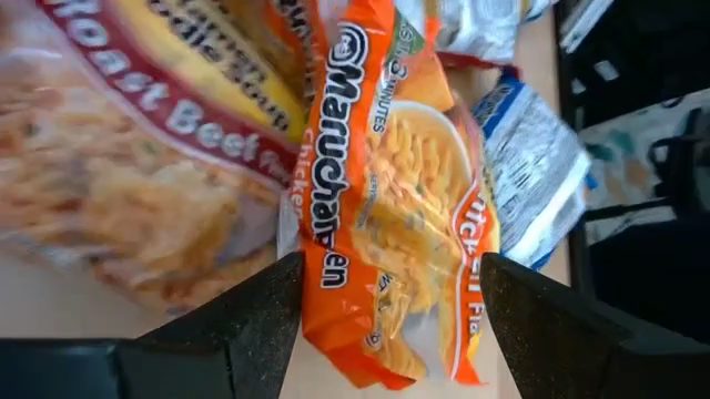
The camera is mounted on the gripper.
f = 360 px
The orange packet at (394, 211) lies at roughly 10 cm from the camera.
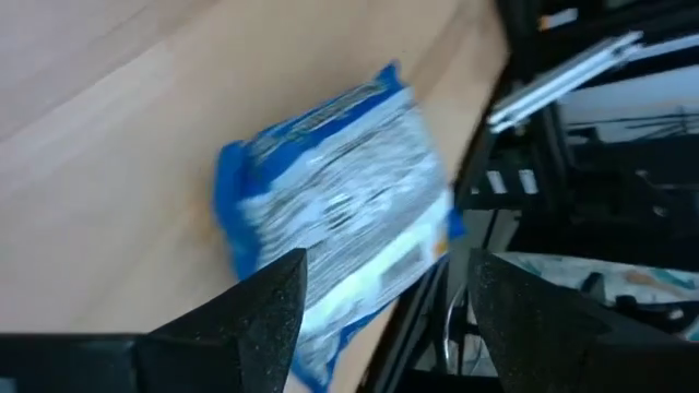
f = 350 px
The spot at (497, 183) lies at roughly 52 cm from the camera.
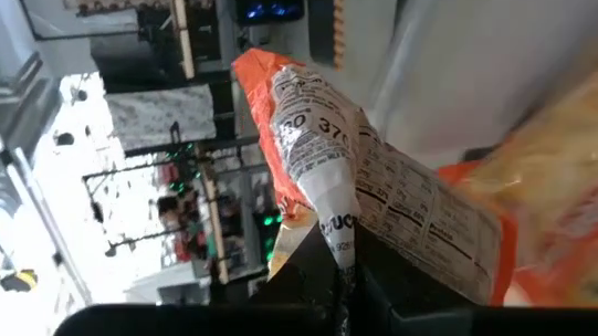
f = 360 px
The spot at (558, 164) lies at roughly 13 cm from the camera.
